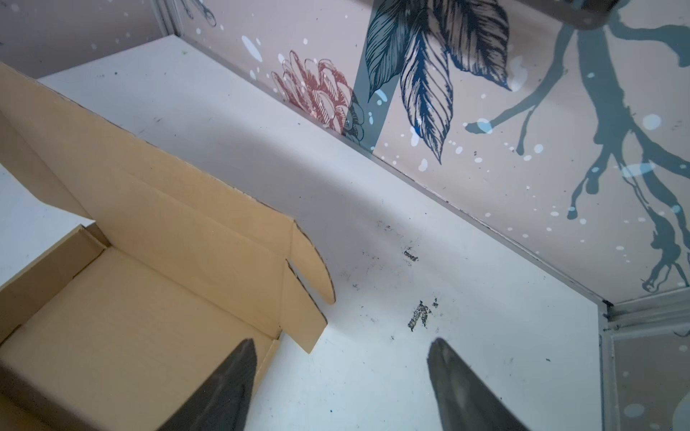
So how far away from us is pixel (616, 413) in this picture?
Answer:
40.0 centimeters.
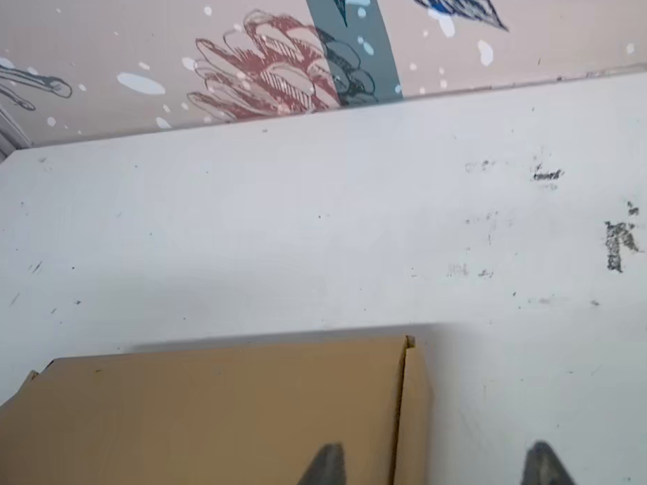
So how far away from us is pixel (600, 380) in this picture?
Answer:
28.1 centimeters.
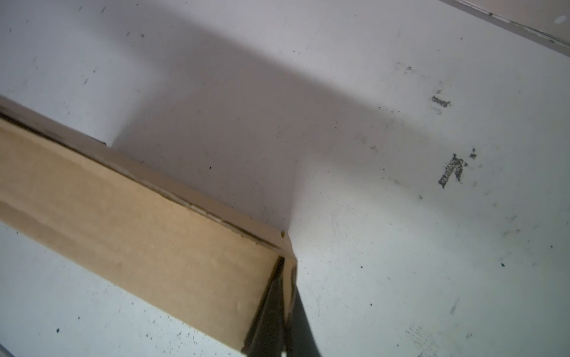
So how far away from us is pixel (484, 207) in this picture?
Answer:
26.3 centimeters.
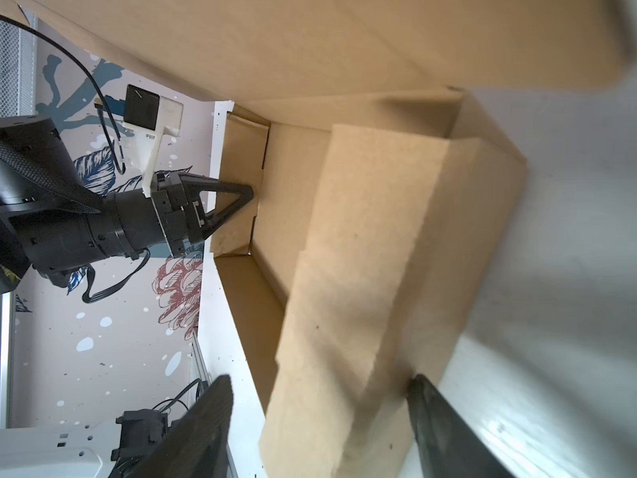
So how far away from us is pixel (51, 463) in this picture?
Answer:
34.0 centimeters.
